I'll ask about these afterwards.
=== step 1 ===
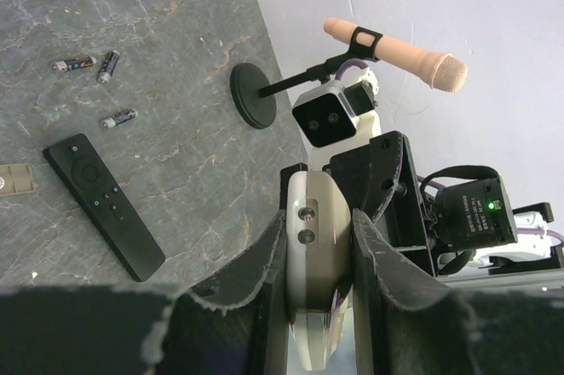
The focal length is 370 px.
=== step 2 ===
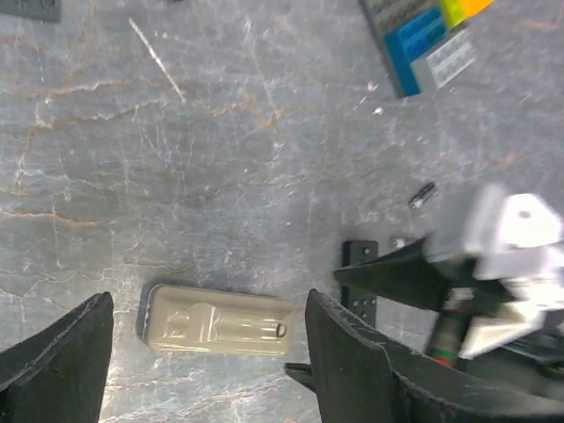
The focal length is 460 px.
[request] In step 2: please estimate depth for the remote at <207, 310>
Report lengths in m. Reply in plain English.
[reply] The range from the camera to the remote at <207, 310> is 0.354 m.
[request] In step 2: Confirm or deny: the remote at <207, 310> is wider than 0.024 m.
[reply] Yep.
